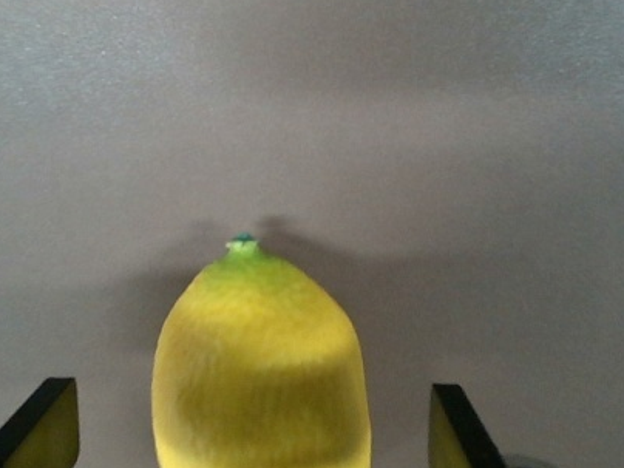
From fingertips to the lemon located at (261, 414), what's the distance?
2.1 cm
